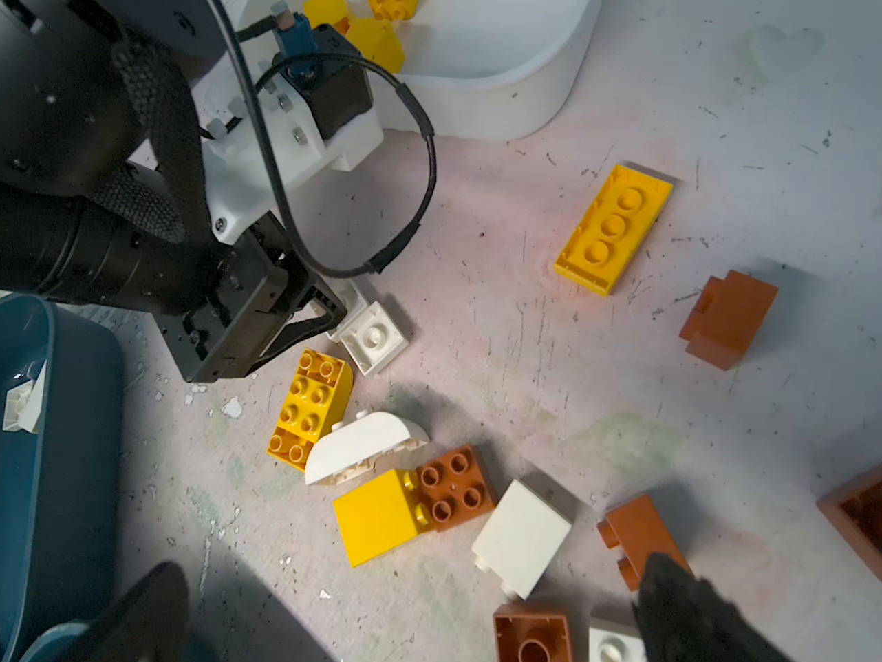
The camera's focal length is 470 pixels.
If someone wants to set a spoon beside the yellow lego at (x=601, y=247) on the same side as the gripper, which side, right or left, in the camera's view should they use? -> left
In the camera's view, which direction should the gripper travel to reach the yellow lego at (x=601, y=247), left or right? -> right
